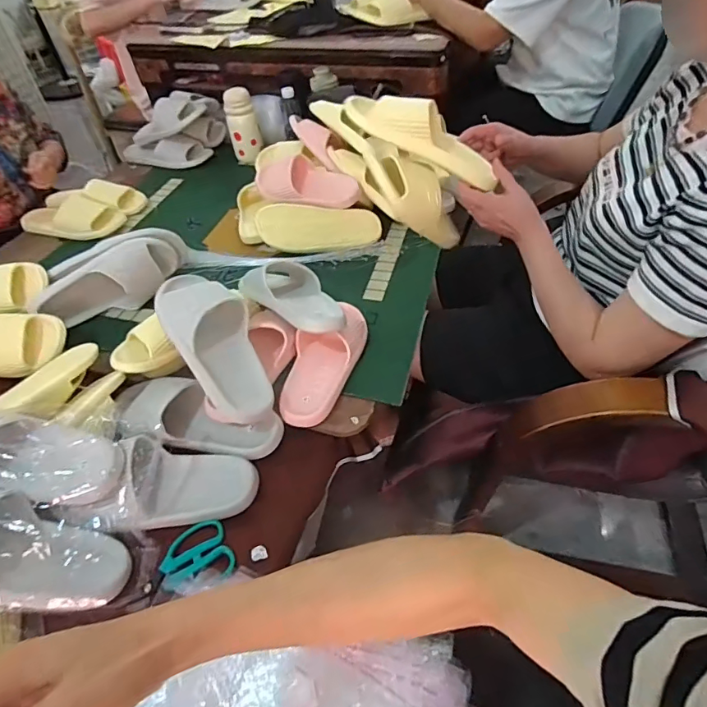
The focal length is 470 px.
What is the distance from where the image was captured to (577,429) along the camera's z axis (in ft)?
2.369

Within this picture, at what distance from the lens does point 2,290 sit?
877mm

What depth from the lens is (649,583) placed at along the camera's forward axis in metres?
1.067

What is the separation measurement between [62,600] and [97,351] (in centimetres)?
37.5

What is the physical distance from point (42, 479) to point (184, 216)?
79.5 cm

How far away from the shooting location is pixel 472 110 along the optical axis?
158.5 cm

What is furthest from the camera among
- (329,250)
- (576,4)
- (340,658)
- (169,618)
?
(576,4)

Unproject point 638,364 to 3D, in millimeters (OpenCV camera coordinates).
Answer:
(377, 13, 619)

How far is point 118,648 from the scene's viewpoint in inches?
10.49

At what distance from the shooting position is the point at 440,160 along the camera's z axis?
695 mm

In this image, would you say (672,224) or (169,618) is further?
(672,224)

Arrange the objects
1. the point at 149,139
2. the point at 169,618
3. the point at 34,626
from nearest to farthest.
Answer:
1. the point at 169,618
2. the point at 34,626
3. the point at 149,139

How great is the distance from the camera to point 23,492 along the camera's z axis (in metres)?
0.608

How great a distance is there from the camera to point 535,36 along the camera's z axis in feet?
4.066

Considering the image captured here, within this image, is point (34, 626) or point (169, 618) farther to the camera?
point (34, 626)

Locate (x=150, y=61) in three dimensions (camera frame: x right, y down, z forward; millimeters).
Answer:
(-659, -955, 1505)

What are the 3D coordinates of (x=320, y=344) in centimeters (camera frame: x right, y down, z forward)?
(-5.8, -1.9, 84.3)

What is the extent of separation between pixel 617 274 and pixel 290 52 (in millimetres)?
1171

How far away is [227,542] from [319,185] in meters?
0.758

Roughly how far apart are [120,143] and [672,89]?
2.175m

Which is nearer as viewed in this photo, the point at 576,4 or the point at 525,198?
the point at 525,198

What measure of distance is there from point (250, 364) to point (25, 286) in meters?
0.522

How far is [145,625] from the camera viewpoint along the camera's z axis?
0.278 metres
